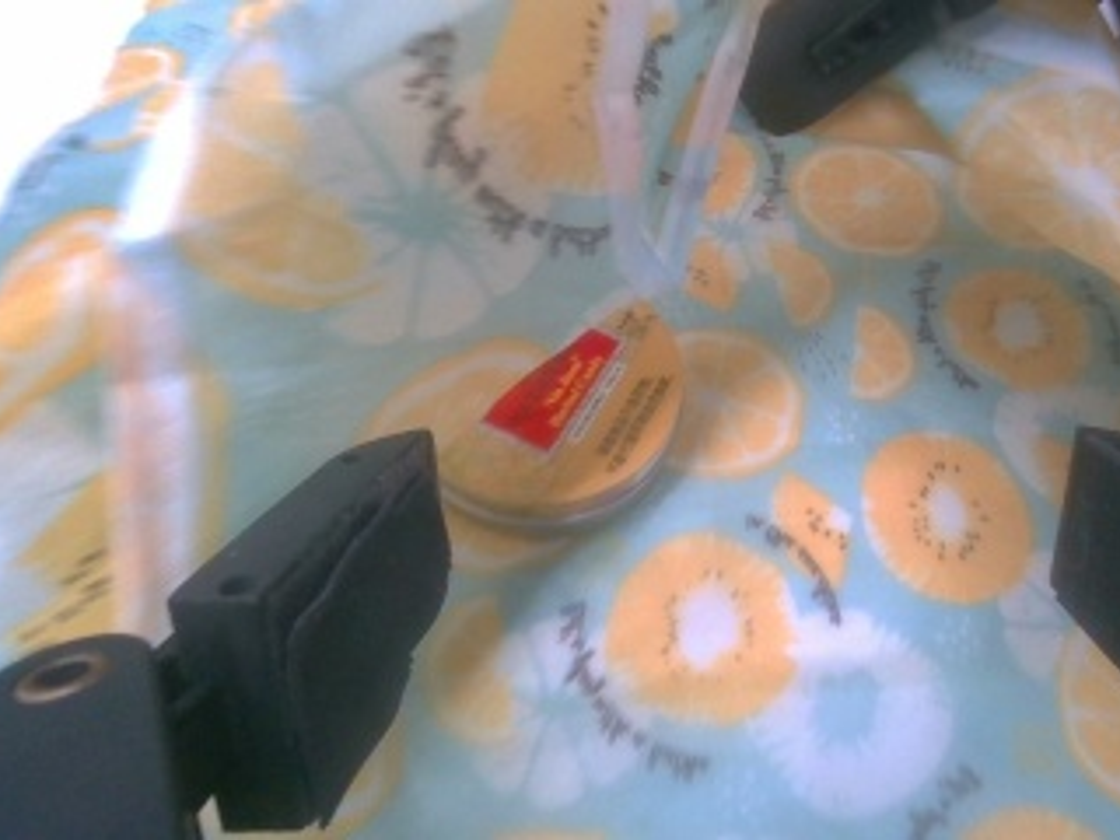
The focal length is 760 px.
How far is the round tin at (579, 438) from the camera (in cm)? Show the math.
True span ≈ 6.1 cm
Edge pixels: (476, 516), (678, 365)
Span in the image = √((678 - 476)² + (516 - 365)²) = 252 px
Depth = focal length · true span / span in the image = 760 · 6.1 / 252 = 18.4 cm
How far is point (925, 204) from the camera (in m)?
0.257
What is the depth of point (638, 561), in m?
0.186
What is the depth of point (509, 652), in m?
0.174
